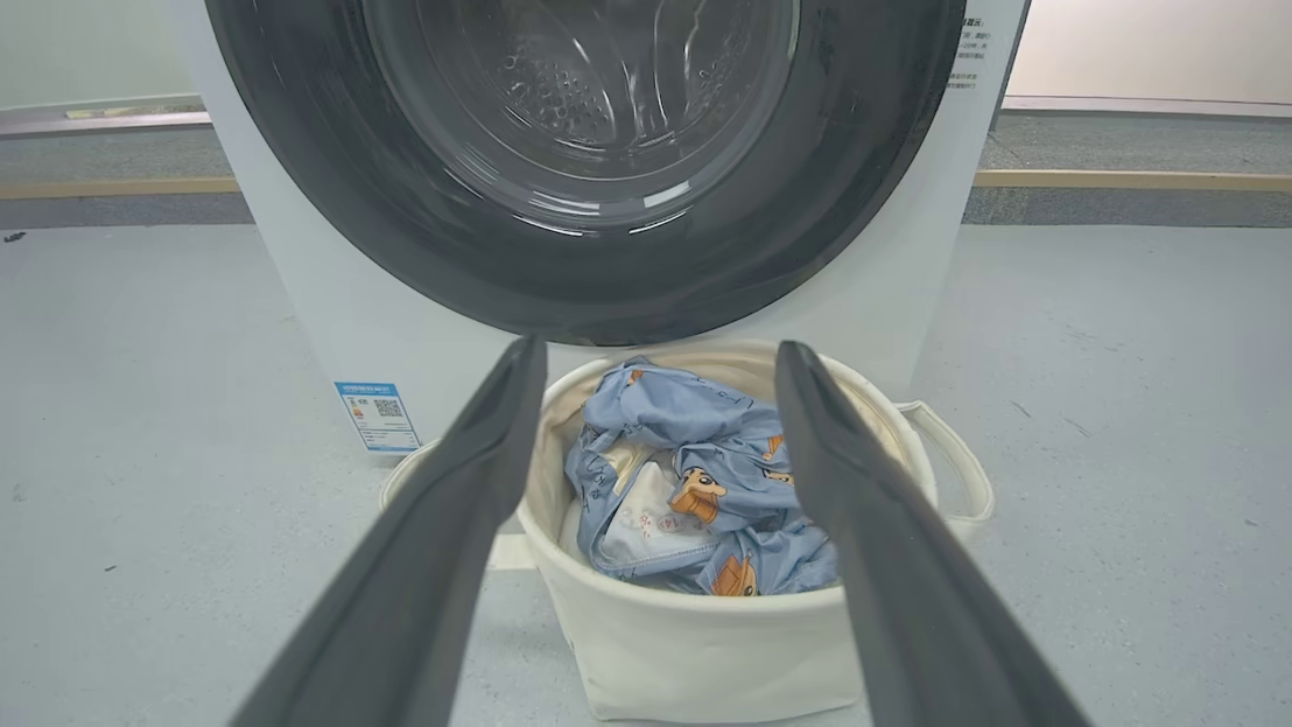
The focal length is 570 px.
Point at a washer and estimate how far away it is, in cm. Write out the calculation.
Pixel: (602, 106)
Opposite edges: (233, 168), (975, 168)
Size in pixels = 975 - 233 = 742 px
Real size ~ 59.1 cm
Distance from the camera = focal length * real size / size in pixels = 570 * 59.1 / 742 = 45.4 cm
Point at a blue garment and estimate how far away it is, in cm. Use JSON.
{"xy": [695, 526], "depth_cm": 41.5}
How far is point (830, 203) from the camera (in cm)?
41.6
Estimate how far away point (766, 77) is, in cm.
40.8
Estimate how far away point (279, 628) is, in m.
0.52
